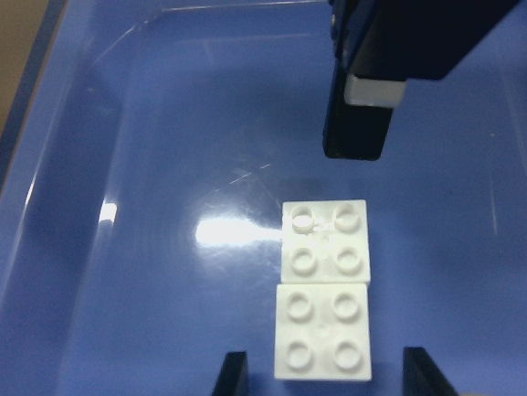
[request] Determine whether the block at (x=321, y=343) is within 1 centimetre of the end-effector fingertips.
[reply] No.
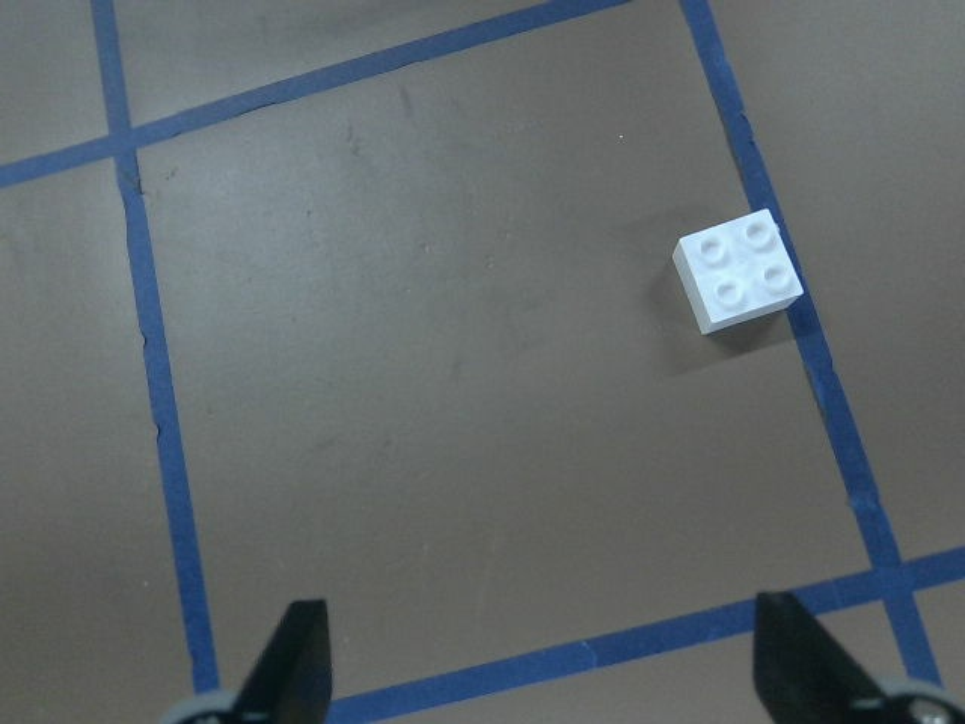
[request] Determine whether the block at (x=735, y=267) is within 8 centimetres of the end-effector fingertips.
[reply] No.
